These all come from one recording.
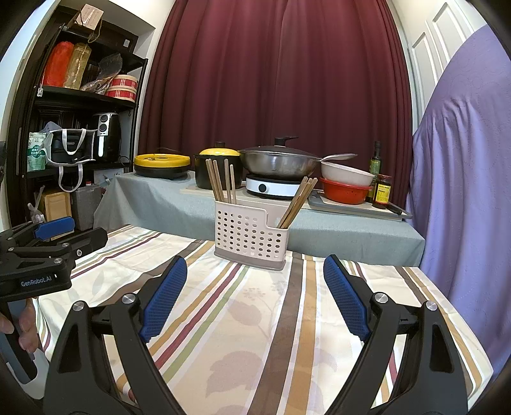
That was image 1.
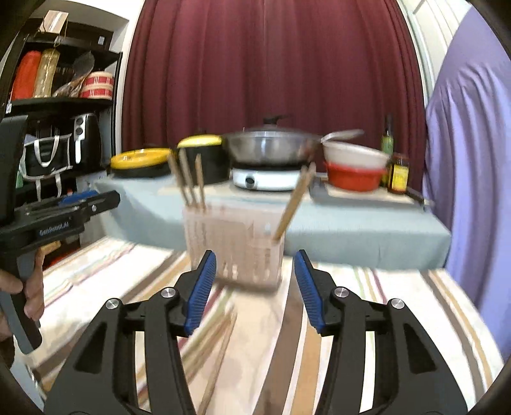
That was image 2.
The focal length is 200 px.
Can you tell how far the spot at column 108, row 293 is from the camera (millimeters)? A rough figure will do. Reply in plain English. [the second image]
280 mm or so.

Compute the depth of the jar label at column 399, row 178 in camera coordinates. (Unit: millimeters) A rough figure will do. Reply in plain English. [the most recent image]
The camera is 479 mm from the jar label at column 399, row 178.

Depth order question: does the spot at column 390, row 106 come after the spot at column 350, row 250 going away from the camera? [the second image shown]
Yes

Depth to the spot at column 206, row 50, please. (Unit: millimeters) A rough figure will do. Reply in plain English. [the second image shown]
The camera is 851 mm from the spot at column 206, row 50.

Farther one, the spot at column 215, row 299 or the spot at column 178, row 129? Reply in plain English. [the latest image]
The spot at column 178, row 129 is the farther one.

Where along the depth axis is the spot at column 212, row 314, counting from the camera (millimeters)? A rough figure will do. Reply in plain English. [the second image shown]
I'd say 276 mm.

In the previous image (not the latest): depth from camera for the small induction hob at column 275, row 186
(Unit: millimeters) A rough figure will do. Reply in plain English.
Roughly 662 mm from the viewpoint.

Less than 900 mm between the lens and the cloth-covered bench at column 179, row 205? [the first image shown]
Yes

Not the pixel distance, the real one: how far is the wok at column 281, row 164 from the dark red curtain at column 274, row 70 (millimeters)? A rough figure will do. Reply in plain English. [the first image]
roughly 726 mm

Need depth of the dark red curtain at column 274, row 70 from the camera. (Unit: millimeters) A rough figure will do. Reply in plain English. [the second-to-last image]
I'd say 950 mm.

